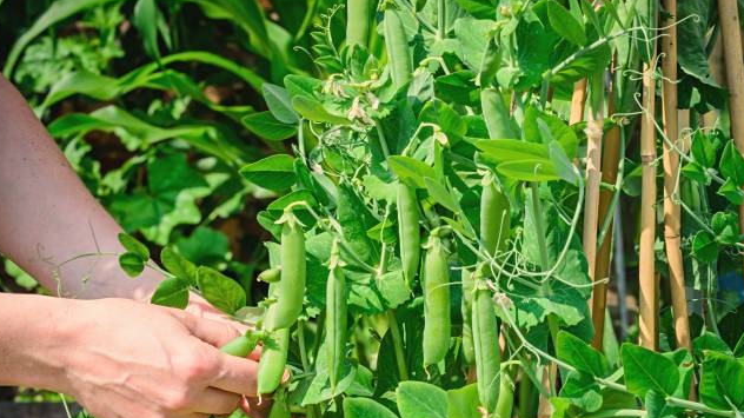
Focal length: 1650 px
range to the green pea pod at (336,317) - 37 inches.
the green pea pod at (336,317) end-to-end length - 3 inches.
